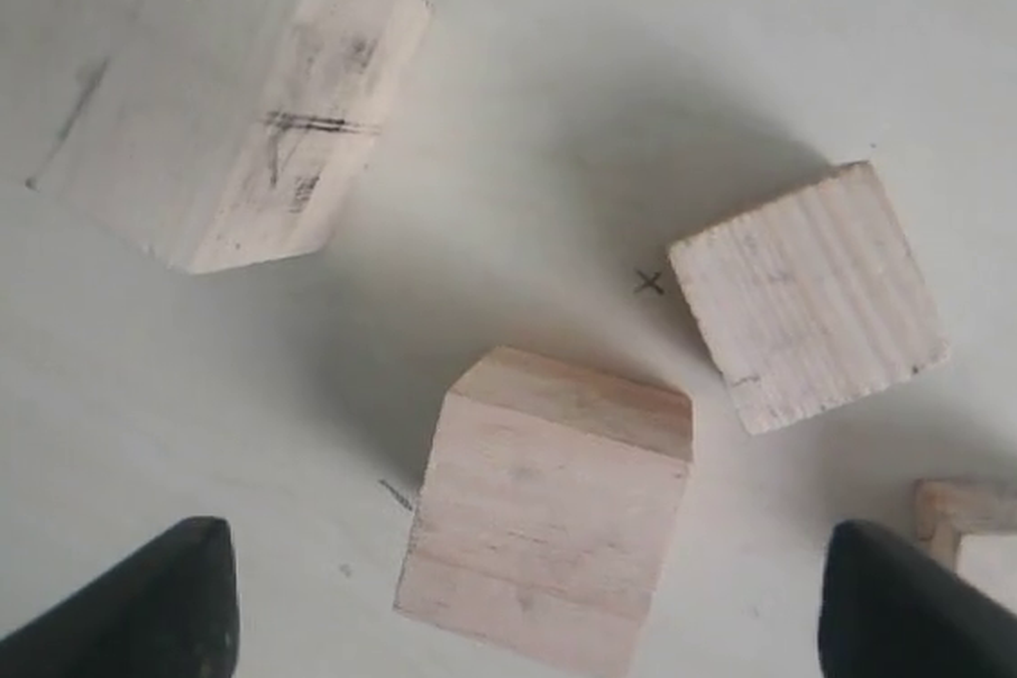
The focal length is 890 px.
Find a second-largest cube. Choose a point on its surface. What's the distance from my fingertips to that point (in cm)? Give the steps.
Where the fingertips would meet: pixel (523, 572), depth ~ 12.0 cm
Second-largest cube: pixel (550, 507), depth ~ 21.0 cm
Ahead = object depth - fingertip depth = 21.0 - 12.0 = 9.0 cm
Right of the fingertips ~ 0.6 cm
Down from the fingertips ~ 0.8 cm
Distance = sqrt(ahead**2 + right**2 + down**2) = sqrt(9.0**2 + 0.6**2 + 0.8**2) = 9.1 cm
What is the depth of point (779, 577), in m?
0.27
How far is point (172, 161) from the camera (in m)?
0.20
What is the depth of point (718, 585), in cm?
27.0
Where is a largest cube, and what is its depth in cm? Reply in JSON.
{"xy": [222, 100], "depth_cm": 19.3}
